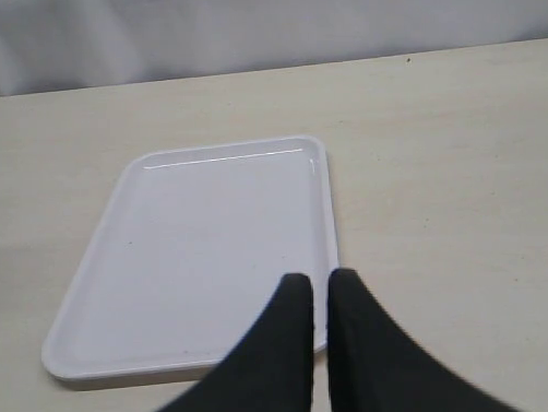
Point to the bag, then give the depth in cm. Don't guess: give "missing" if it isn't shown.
missing
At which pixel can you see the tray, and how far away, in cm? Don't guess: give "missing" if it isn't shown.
(201, 239), 42 cm
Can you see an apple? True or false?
false
